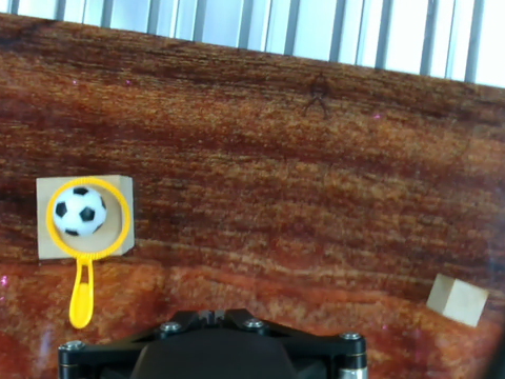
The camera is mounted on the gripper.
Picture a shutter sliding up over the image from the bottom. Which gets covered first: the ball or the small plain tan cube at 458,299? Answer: the small plain tan cube
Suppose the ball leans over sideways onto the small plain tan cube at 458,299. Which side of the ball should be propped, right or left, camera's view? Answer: right
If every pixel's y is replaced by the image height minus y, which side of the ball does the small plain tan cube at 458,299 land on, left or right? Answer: right
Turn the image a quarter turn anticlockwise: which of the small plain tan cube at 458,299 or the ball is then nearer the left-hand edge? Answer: the ball
